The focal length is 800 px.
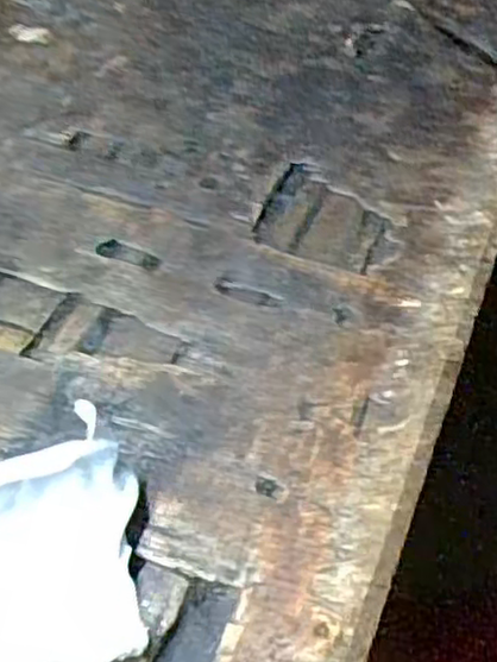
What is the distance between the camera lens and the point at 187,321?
340mm

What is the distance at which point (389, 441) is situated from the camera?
0.989ft

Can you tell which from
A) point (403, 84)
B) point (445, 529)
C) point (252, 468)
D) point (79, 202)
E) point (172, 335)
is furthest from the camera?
point (445, 529)

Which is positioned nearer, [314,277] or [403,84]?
[314,277]

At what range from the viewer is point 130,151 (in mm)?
412

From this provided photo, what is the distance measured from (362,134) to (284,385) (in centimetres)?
16.7

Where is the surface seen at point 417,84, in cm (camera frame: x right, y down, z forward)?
(9.7, -14.1, 44.5)

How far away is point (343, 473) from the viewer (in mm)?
293

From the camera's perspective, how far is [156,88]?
448 mm

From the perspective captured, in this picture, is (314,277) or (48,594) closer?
(48,594)

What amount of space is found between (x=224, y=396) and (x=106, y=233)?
107 millimetres

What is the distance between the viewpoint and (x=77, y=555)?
0.264 meters

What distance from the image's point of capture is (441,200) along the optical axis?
0.386 m

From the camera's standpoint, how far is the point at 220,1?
1.673 feet

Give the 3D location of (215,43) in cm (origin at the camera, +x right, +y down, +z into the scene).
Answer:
(-2.0, -17.3, 47.6)

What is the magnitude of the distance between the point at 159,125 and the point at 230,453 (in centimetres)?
20.4

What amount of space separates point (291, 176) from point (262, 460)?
16.1 cm

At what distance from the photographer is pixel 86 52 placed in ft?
1.547

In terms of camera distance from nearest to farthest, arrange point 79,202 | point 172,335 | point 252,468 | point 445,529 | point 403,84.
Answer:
point 252,468, point 172,335, point 79,202, point 403,84, point 445,529

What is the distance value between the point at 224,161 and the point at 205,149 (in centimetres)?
1.5

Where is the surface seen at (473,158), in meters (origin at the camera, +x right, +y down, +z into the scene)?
(0.118, -0.090, 0.404)

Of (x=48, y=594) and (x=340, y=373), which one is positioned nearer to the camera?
(x=48, y=594)

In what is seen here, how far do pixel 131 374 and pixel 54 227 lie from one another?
0.095m
